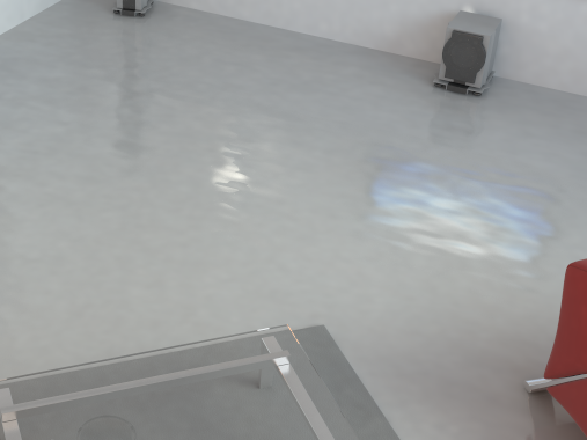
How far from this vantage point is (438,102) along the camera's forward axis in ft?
19.5

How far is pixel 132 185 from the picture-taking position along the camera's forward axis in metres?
4.95

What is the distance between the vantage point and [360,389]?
385cm

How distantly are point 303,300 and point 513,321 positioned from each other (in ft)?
2.83

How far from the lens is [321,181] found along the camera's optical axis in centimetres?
511

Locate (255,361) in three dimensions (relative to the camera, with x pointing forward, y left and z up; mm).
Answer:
(3505, 131, -484)

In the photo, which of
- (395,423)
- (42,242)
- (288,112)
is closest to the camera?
(395,423)

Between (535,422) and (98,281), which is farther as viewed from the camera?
(98,281)

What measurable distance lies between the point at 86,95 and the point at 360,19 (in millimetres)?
1833

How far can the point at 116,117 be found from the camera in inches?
217

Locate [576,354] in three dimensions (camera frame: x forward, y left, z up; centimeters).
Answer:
(354, -95, -45)

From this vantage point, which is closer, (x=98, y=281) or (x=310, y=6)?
(x=98, y=281)

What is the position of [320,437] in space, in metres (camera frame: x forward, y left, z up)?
(3.23, -0.08, -0.68)

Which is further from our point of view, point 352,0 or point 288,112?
point 352,0

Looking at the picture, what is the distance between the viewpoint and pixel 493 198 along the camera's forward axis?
5.09m

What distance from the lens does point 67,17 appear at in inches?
260

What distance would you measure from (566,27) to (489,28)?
449mm

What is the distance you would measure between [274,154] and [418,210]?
828 millimetres

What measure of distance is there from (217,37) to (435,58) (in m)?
1.37

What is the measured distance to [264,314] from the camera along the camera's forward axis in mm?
4196

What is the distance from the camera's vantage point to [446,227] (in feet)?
15.9

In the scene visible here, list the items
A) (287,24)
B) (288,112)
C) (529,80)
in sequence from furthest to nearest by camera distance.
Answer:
(287,24) → (529,80) → (288,112)

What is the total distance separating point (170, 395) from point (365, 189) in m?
2.04
